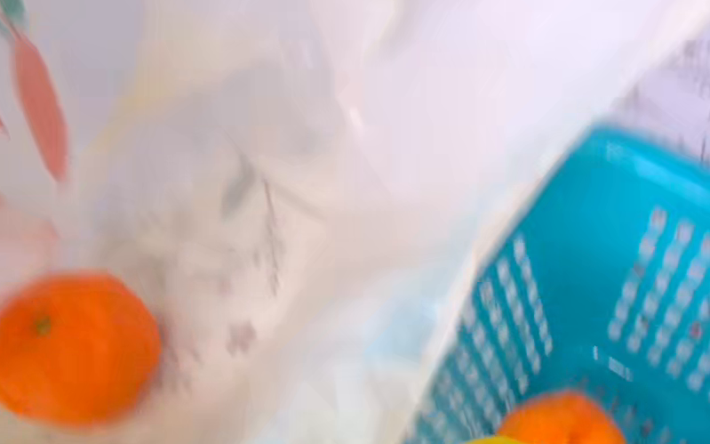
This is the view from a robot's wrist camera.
Operator: What's the depth to point (178,238) (centimetres)?
Robot: 37.0 centimeters.
Operator: is point (92,318) closer than 70 centimeters to the camera
Yes or no?
Robot: Yes.
Operator: Which is nearer to the camera, would you say: point (557,328) or point (690,249)?
Robot: Point (690,249).
Operator: Who is nearer to the camera, point (542,272) or point (159,325)?
Robot: Point (542,272).
Operator: Please tell me the depth of point (690,393) as seen from the camera. [centimetres]
Robot: 23.8 centimeters.
